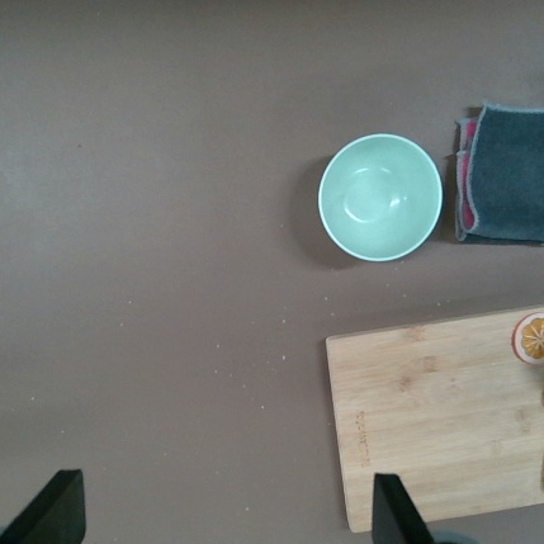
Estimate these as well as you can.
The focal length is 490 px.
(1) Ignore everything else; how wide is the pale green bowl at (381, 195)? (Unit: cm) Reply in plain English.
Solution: The real-world width of the pale green bowl at (381, 195) is close to 11.8 cm.
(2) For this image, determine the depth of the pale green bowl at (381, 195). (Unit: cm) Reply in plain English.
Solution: The distance from the camera to the pale green bowl at (381, 195) is 50.7 cm.
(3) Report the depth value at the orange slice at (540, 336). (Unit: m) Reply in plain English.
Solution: From the viewpoint of this photo, the orange slice at (540, 336) is 0.536 m away.
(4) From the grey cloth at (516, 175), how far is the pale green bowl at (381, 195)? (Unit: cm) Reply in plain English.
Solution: The distance separating the grey cloth at (516, 175) and the pale green bowl at (381, 195) is roughly 14.2 cm.
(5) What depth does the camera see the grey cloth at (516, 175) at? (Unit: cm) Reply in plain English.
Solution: Measured from the camera, the grey cloth at (516, 175) is 50.5 cm away.
